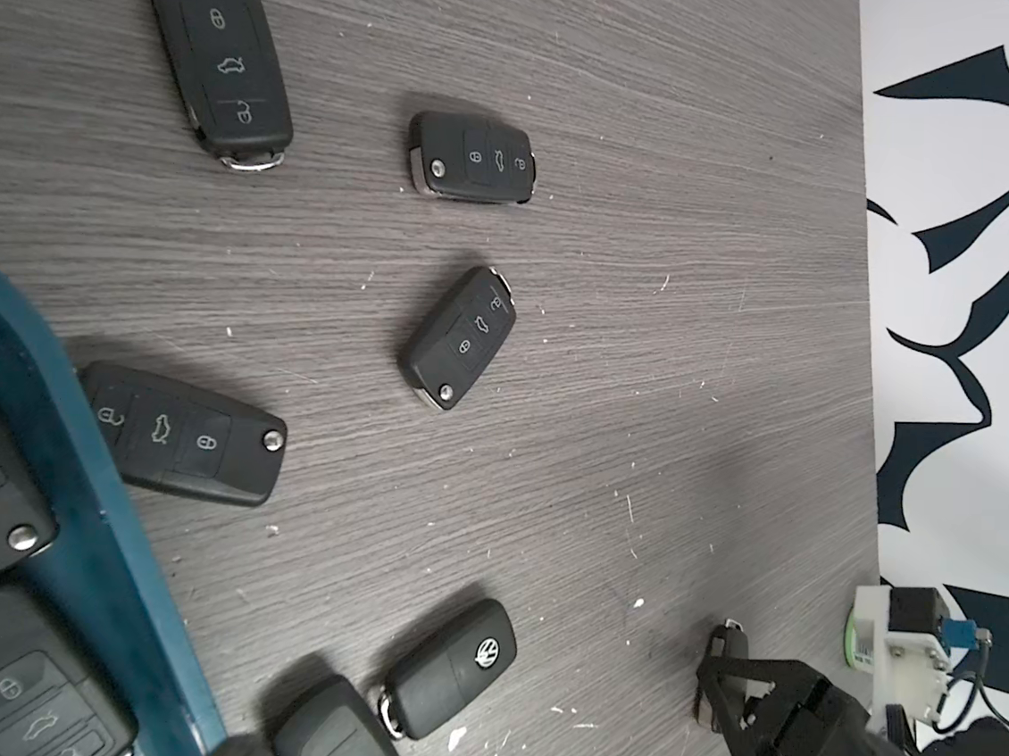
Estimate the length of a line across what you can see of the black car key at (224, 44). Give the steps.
True size: about 3.5 cm
Edges: (170, 60), (269, 32)
Size in the image = sqrt((269 - 170)^2 + (60 - 32)^2) = 103 px
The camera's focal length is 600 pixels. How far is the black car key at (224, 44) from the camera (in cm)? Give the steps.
Depth = focal length * true size / size in the image = 600 * 3.5 / 103 = 20.4 cm
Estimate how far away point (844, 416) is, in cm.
58.8
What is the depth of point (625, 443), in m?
0.37
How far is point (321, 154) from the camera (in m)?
0.24
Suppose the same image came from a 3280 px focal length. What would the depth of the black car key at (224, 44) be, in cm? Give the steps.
Depth = focal length * true size / size in the image = 3280 * 3.5 / 103 = 111.5 cm
